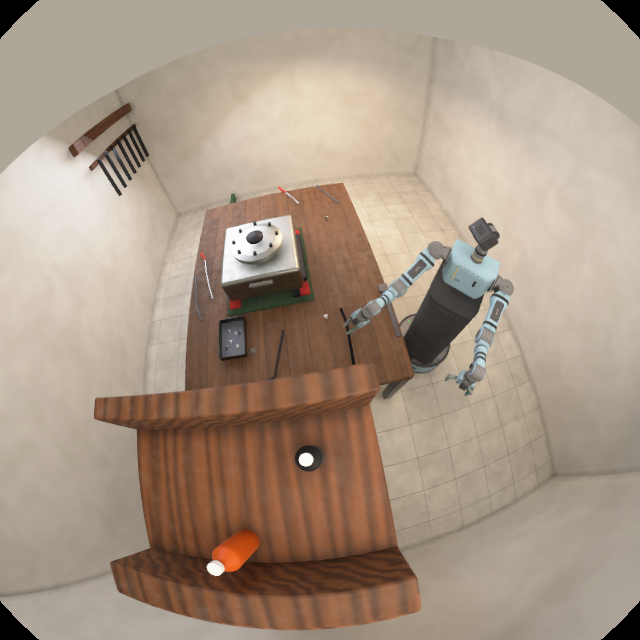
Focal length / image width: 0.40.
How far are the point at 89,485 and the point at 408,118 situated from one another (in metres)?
5.332

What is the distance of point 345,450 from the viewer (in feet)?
1.826

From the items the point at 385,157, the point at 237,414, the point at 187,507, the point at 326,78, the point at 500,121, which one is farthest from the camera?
the point at 385,157

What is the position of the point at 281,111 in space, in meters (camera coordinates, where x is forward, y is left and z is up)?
(2.469, 0.486, 2.632)

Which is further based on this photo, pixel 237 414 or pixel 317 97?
pixel 317 97

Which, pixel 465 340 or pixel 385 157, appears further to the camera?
pixel 385 157

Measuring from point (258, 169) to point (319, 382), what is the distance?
366.8cm

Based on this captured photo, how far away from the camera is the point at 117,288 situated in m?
2.030

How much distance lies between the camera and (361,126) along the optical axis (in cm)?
279.8

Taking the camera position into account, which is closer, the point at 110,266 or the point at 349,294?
the point at 349,294

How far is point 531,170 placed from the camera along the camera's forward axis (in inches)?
55.92

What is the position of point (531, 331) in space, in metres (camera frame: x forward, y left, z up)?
(1.933, -2.089, -0.114)

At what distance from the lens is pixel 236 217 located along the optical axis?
2.098m

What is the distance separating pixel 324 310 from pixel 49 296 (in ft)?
6.876

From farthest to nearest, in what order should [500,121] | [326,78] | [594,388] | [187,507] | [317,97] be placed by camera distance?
[317,97], [326,78], [500,121], [594,388], [187,507]

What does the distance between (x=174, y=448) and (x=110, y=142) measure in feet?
10.682

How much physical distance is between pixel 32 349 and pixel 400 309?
3151 mm

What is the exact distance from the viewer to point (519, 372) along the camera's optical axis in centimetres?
202.6

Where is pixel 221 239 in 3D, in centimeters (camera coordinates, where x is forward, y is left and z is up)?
(197.7, 82.7, 67.6)

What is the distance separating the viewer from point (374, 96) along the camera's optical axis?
2.390 metres

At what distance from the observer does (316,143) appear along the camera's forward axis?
2.976 metres

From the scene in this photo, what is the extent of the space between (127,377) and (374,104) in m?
4.328

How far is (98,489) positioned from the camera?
1156 mm
